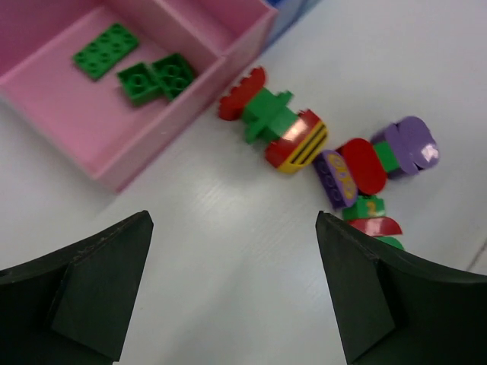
- A pointer held at the green square plastic brick at [116, 42] should indicate the purple brick at [330, 166]. Which way in the image does it aim horizontally, right or left?
= right
- Which one, the small green brick at [138, 80] or the purple brick at [330, 166], is not the rightmost of the two?
= the small green brick
- Where would you grab the green square plastic brick at [116, 42], its right or left side, to pull it in toward the middle of the image?
= right
- Suppose the image is cut down the middle and the two halves trade places. Would the small green brick at [138, 80] then sit in the right-hand half?
= yes
